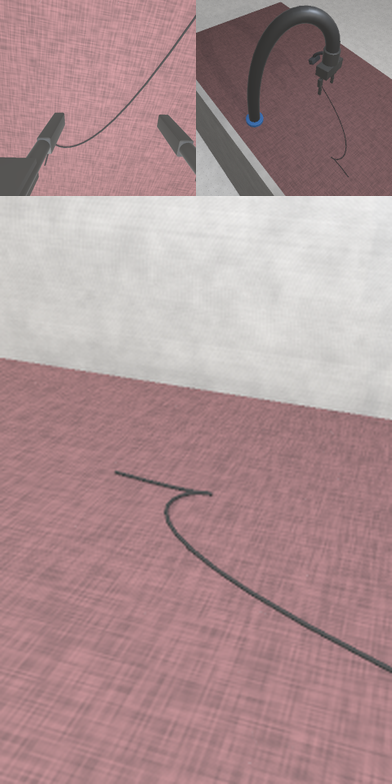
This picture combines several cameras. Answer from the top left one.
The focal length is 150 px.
For this image, is the camera closer to pixel 189,103 or not, when compared with pixel 11,144? True or false?

True.

Depth estimate for pixel 115,145, please.

The camera is 43.4 cm from pixel 115,145.

how far pixel 189,103 from pixel 90,166

approx 34.2 cm

